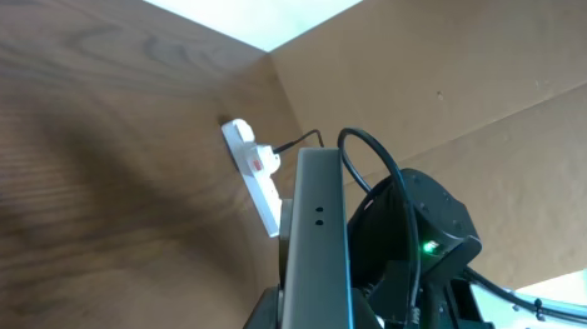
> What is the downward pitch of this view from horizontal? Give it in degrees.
19
